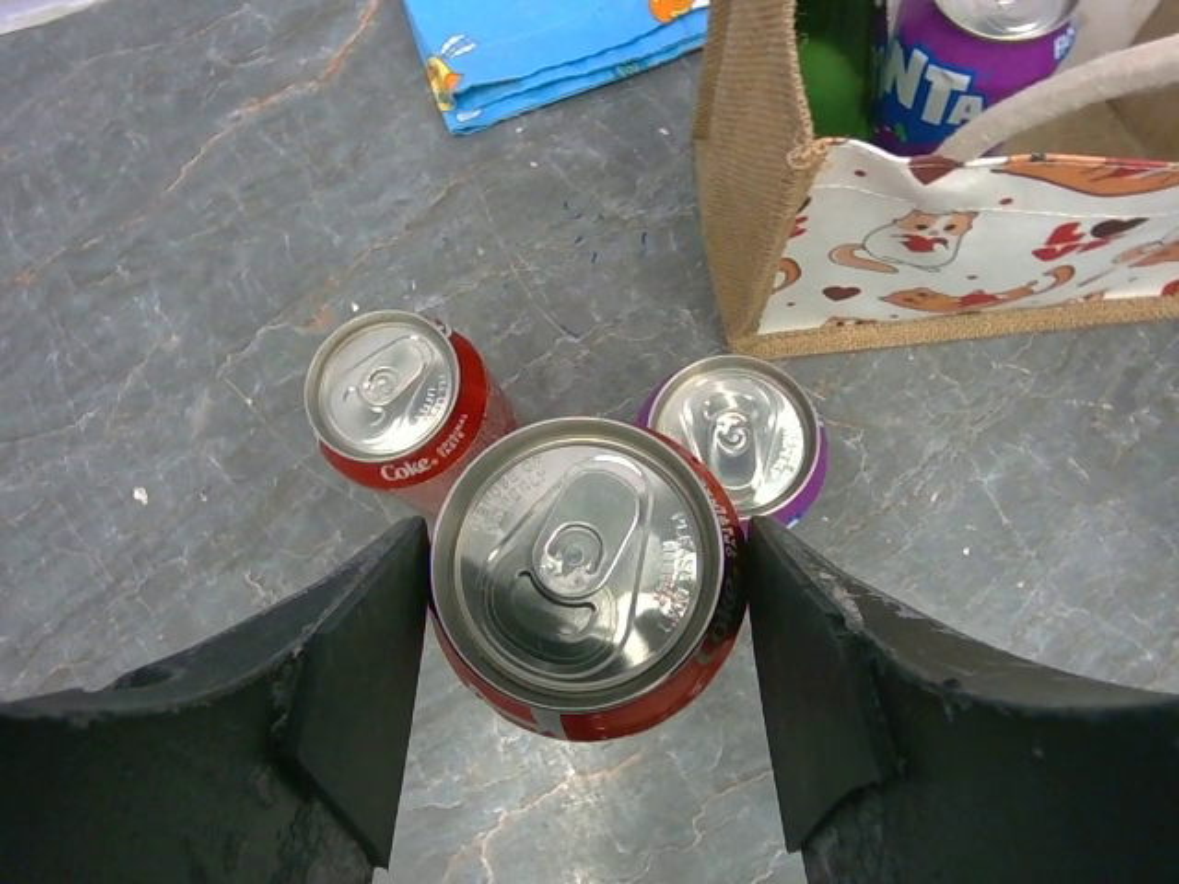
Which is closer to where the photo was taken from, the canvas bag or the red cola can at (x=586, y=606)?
the red cola can
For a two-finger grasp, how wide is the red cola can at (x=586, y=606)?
about 2.2 inches
